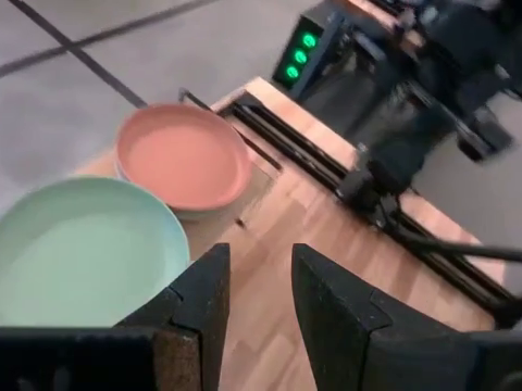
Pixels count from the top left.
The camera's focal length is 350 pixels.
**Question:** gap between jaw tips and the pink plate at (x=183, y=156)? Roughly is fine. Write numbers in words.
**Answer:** Forty-one centimetres

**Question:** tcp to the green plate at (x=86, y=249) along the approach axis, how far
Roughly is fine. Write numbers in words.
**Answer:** Twenty-four centimetres

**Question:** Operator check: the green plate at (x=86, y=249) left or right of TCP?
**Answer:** Left

